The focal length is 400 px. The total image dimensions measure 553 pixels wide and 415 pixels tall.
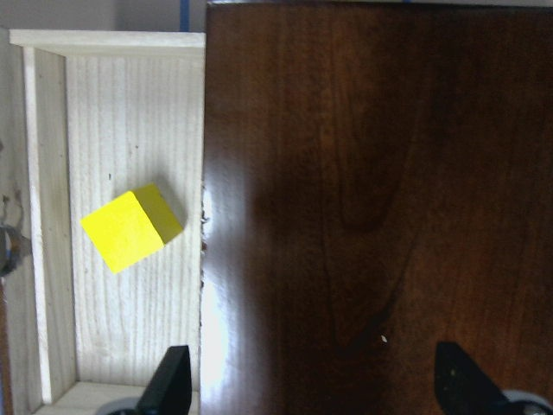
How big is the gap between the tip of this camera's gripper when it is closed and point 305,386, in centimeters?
14.0

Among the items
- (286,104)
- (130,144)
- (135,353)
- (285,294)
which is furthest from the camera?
(135,353)

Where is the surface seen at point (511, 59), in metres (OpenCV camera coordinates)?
(0.142, -0.091, 0.243)

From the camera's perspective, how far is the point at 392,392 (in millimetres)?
283

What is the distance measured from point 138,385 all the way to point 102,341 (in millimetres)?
56

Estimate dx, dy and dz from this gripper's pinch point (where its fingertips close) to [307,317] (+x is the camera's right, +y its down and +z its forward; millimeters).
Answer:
(7, 17, 113)

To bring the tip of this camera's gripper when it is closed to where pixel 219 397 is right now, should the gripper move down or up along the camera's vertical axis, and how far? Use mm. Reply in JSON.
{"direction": "down", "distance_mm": 76}

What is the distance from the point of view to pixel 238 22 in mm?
241

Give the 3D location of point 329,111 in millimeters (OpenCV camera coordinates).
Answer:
(32, -61, 250)

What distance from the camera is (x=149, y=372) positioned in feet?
1.25

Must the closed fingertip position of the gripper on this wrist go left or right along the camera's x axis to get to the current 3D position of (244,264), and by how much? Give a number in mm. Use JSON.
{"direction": "left", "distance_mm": 35}

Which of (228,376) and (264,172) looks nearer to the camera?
(264,172)

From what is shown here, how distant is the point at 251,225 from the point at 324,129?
7.7 cm

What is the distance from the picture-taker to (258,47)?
0.24m

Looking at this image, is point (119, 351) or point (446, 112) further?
point (119, 351)

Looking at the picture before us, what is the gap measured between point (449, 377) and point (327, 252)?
0.14 meters

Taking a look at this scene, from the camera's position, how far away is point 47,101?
1.037 ft

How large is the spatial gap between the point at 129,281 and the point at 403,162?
261 mm

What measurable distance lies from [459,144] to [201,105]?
0.20m

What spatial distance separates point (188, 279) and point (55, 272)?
4.41 inches

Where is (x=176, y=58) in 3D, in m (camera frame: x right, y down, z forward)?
(-0.082, -0.121, 0.322)

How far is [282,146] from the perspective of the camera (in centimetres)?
25.4

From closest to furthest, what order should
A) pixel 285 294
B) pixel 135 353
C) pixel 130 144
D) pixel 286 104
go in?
pixel 286 104, pixel 285 294, pixel 130 144, pixel 135 353

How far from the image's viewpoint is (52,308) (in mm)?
343

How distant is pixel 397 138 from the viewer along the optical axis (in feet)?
0.83

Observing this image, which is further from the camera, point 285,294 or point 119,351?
point 119,351

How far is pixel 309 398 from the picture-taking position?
28.4 cm
